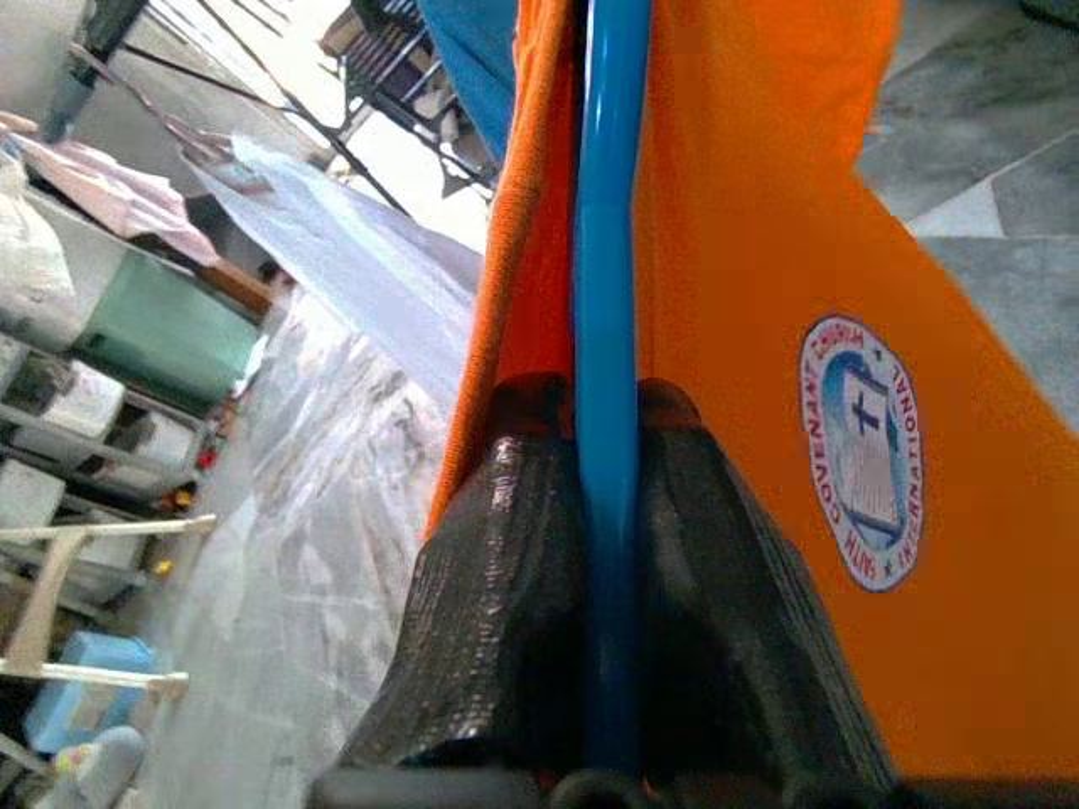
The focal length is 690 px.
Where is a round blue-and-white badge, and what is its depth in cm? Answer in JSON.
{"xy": [864, 452], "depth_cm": 16.8}
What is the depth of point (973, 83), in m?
0.954
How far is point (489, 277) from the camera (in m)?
0.084
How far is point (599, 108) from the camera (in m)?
0.084
